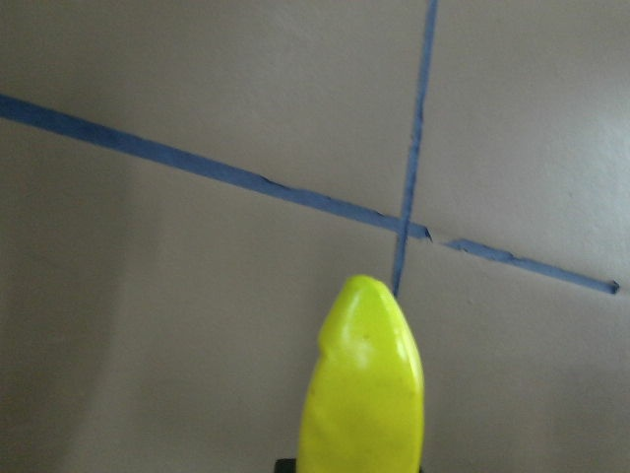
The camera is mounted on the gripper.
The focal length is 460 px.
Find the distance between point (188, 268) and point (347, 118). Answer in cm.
About 14.1 centimeters.
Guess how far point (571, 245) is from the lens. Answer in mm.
About 437 millimeters.
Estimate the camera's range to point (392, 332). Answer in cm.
I'd estimate 14.1 centimeters.
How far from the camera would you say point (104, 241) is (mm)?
Approximately 226 millimeters.
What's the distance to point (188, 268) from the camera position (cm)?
24.8 centimeters.
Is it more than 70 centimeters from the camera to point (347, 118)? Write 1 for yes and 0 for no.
0
